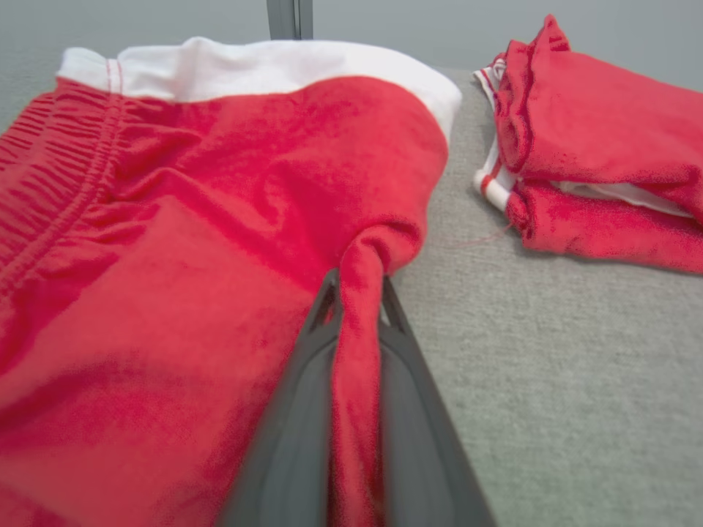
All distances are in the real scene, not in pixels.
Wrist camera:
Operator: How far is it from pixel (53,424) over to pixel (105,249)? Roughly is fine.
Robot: It comes to 5 cm.
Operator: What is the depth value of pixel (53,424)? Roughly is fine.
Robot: Pixel (53,424) sits about 9 cm away.
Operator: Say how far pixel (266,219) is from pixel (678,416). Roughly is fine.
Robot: Best guess: 15 cm.
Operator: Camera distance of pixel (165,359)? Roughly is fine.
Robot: Around 10 cm.
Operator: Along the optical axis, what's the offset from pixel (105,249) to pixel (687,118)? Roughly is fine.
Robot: Just about 4 cm.
